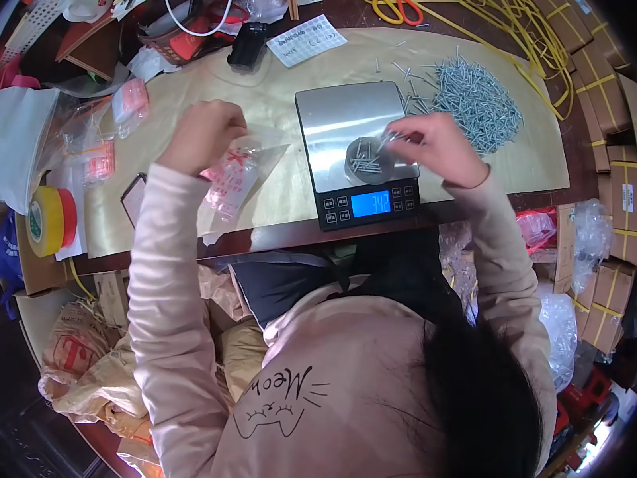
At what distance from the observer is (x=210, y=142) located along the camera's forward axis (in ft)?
0.688

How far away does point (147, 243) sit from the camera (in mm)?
196

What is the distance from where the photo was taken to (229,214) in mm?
367

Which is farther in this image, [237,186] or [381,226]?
[381,226]

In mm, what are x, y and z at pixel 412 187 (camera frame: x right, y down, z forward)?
(148, -80, 358)

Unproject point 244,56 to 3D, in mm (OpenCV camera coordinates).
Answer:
(-127, -328, 335)

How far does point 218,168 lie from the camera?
0.309 m

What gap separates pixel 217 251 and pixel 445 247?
86.6 centimetres

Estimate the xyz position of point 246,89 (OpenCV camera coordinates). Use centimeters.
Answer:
(-12.0, -25.9, 35.4)

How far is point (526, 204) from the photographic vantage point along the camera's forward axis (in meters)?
0.392

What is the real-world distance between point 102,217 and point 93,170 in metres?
0.105

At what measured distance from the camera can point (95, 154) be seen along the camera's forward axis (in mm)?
318

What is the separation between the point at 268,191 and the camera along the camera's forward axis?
0.376 m

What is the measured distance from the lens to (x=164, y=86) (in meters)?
0.346

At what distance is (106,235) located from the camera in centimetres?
36.4

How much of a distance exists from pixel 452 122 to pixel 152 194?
1.056 feet

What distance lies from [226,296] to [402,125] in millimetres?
522

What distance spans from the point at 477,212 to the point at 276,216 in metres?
0.288

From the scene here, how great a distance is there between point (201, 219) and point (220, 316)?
24.12 inches

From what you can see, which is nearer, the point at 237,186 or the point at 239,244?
the point at 237,186
